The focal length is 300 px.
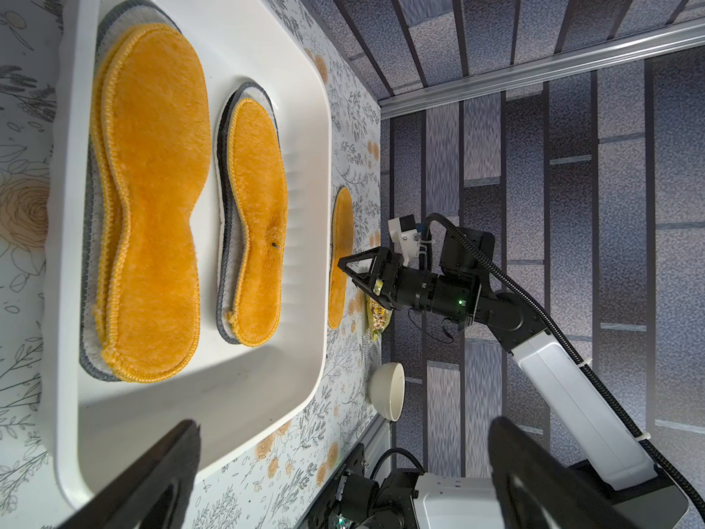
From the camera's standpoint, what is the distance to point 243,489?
32.6 cm

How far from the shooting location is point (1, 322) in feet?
0.515

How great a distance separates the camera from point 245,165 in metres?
0.286

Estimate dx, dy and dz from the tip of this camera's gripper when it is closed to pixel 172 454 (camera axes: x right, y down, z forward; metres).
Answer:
(-0.045, -0.002, -0.017)

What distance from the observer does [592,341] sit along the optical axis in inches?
25.05

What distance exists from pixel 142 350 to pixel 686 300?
2.773 feet

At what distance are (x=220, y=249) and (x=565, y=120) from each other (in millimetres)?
748

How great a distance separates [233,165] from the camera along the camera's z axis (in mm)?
275

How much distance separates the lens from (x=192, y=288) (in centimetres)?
21.3

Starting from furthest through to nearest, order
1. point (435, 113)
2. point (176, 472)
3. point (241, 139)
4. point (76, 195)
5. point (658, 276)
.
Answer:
point (435, 113) → point (658, 276) → point (241, 139) → point (76, 195) → point (176, 472)

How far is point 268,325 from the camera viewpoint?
30.0 centimetres

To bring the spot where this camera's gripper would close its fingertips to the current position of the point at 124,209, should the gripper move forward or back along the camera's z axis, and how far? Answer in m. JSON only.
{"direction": "forward", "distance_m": 0.081}

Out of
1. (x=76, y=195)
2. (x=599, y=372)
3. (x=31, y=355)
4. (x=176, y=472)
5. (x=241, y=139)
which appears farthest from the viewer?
(x=599, y=372)

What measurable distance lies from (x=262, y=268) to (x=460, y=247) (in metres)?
0.274

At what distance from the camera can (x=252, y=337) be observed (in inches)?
11.16

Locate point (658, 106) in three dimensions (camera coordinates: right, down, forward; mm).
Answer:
(579, -280, 587)

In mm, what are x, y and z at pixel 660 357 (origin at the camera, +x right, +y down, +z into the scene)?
(583, 166, 592)

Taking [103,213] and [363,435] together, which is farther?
[363,435]

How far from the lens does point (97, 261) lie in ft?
0.584

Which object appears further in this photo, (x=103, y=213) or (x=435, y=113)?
(x=435, y=113)

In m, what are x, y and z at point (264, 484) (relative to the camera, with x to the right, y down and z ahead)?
(-0.108, 0.251, 0.359)

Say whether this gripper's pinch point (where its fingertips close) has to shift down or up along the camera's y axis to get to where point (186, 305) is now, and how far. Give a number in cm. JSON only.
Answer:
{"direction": "up", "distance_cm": 2.3}

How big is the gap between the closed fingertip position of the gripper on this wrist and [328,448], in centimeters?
48.0

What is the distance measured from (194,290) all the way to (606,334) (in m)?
0.760

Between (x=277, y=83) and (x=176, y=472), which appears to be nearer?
(x=176, y=472)

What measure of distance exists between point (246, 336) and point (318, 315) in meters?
0.093

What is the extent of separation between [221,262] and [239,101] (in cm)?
15.1
